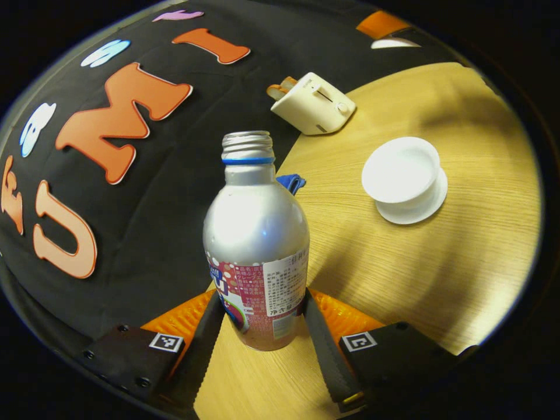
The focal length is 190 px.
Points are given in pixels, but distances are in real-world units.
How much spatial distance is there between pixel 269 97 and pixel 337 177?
1.432 feet

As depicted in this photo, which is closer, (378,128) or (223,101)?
(378,128)

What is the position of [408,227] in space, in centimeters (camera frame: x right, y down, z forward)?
(13.7, 2.0, 16.3)

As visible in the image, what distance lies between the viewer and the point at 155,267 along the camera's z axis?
41.2 cm

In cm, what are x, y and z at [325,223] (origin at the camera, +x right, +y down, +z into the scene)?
(6.9, 2.2, 27.8)

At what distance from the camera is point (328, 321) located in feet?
0.28

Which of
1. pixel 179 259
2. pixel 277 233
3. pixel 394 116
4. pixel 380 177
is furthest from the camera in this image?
pixel 179 259

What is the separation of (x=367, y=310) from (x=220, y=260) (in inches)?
6.03

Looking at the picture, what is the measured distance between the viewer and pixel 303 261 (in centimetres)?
9.6

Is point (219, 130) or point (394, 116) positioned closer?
point (394, 116)

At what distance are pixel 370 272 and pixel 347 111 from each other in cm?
40.4

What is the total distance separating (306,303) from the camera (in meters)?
0.12

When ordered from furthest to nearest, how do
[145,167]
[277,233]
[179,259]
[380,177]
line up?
[179,259] > [145,167] > [380,177] > [277,233]

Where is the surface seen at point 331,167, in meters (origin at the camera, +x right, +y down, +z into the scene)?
(0.103, -0.094, 0.352)

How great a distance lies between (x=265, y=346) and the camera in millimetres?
108

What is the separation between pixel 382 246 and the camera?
179mm

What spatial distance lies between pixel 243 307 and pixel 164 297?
523mm

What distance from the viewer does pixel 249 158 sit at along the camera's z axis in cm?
8.1

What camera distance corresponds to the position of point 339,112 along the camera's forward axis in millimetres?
371

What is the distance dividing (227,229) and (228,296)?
48 millimetres

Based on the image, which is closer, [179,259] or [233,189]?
[233,189]

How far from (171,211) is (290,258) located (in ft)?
1.45

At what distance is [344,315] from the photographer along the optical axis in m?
0.09
